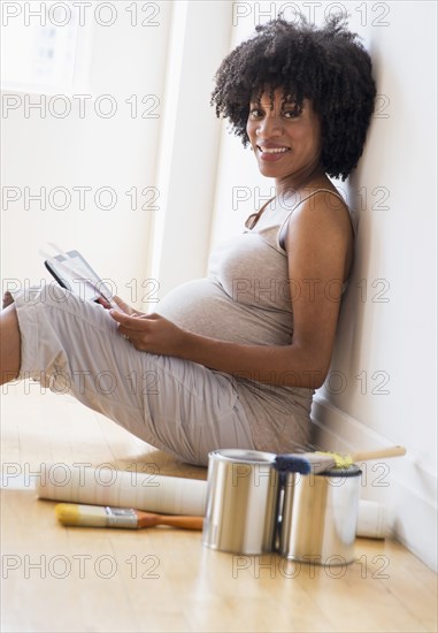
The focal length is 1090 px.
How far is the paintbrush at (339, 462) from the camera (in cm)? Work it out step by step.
Opposite edges: (273, 466), (403, 455)
True span parallel to the image plane: about 25.4 cm
Apparent span = sqrt((403 - 273)^2 + (466 - 455)^2) = 130 px
Depth = focal length * true span / apparent span = 1090 * 25.4 / 130 = 213.0 cm
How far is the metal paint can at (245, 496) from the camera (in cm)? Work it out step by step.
Opposite edges: (241, 450), (241, 554)
True span parallel to the image plane: about 20.0 cm
Apparent span = 554 - 450 = 104 px
Depth = focal length * true span / apparent span = 1090 * 20.0 / 104 = 209.6 cm
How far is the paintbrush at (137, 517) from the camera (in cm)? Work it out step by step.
Opposite edges: (55, 514), (203, 525)
True span parallel to the image plane: about 29.5 cm
Apparent span = sqrt((203 - 55)^2 + (525 - 514)^2) = 148 px
Depth = focal length * true span / apparent span = 1090 * 29.5 / 148 = 217.3 cm
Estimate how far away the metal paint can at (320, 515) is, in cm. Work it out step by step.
Opposite edges: (332, 467), (332, 566)
True span parallel to the image plane: about 18.5 cm
Apparent span = 566 - 467 = 99 px
Depth = focal length * true span / apparent span = 1090 * 18.5 / 99 = 203.7 cm
